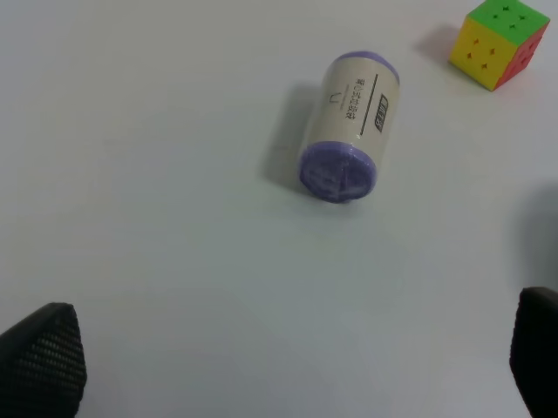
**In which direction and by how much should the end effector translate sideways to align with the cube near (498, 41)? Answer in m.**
Roughly 0.191 meters to the right.

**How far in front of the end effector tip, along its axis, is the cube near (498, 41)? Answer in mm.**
389 millimeters more.

